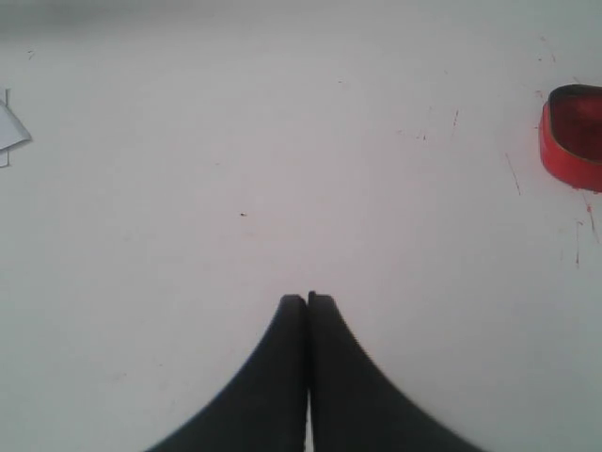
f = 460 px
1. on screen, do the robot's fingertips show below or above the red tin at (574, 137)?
The robot's fingertips appear below the red tin at (574, 137) in the image.
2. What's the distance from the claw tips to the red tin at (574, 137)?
It's 11.2 inches.
